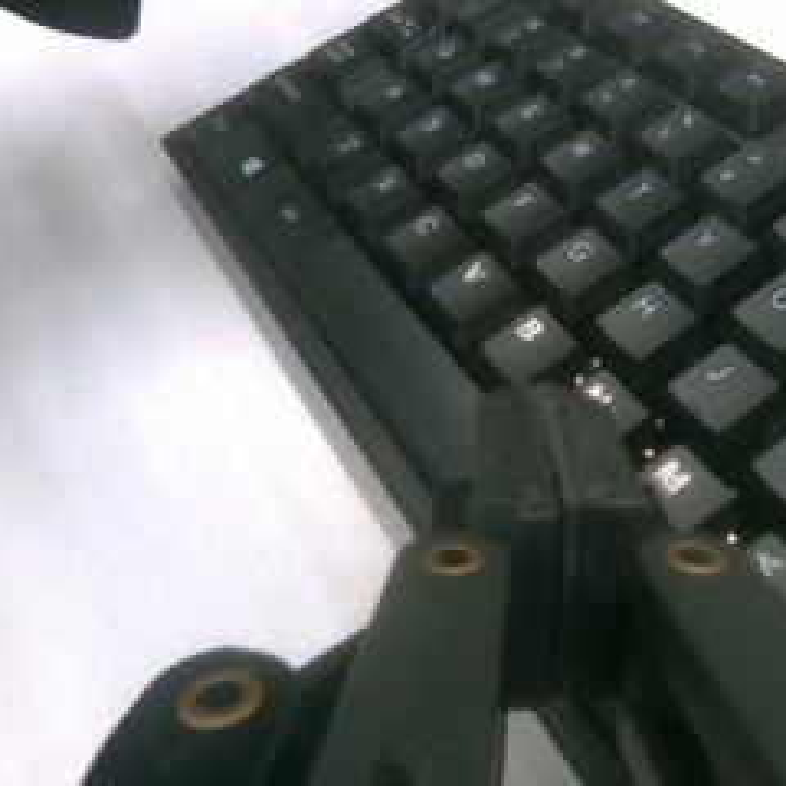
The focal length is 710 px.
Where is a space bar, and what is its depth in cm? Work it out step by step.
Position in the image: (420, 394)
Endpoints: (351, 381), (425, 328)
Apparent span = √((425 − 351)² + (381 − 328)²) = 91 px
Actual span ≈ 1.8 cm
Distance from the camera = focal length × actual span ÷ apparent span = 710 × 1.8 ÷ 91 = 14.0 cm
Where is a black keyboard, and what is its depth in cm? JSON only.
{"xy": [535, 191], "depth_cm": 15.0}
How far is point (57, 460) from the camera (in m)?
0.161
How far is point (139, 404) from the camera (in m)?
0.166
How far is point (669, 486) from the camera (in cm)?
11.0
